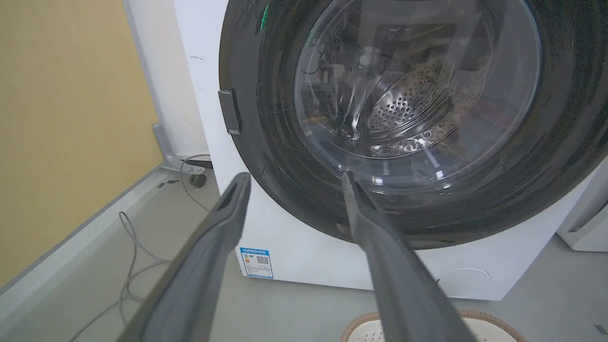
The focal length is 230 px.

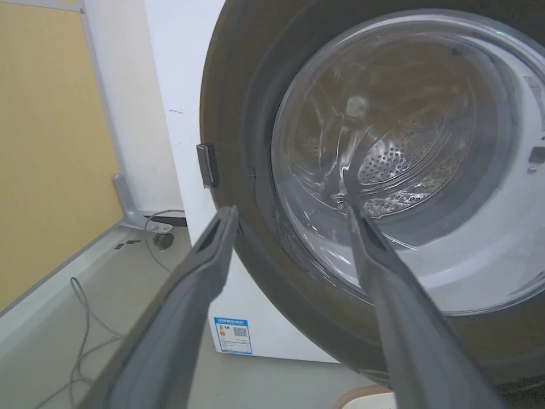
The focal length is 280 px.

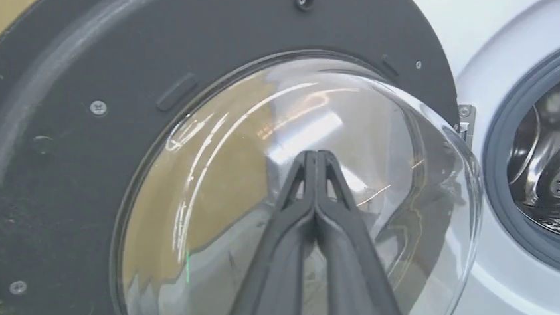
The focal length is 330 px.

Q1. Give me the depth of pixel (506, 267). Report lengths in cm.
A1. 44.3 cm

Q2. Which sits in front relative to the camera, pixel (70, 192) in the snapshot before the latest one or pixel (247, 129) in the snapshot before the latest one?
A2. pixel (247, 129) in the snapshot before the latest one

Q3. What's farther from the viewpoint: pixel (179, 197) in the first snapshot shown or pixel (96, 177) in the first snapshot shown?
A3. pixel (179, 197) in the first snapshot shown

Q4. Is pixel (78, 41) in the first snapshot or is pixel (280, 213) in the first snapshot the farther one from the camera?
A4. pixel (78, 41) in the first snapshot

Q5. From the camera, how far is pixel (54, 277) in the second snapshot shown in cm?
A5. 85.9 cm

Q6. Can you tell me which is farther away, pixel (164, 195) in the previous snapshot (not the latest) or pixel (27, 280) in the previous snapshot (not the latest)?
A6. pixel (164, 195) in the previous snapshot (not the latest)

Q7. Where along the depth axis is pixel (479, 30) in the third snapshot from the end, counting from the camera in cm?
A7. 27.5 cm

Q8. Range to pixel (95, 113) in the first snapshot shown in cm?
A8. 71.2 cm

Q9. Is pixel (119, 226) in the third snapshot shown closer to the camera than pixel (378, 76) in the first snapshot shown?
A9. yes

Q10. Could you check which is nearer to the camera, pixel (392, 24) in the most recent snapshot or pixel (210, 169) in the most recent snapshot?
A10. pixel (210, 169) in the most recent snapshot

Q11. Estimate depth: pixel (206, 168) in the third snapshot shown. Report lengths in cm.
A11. 19.2 cm

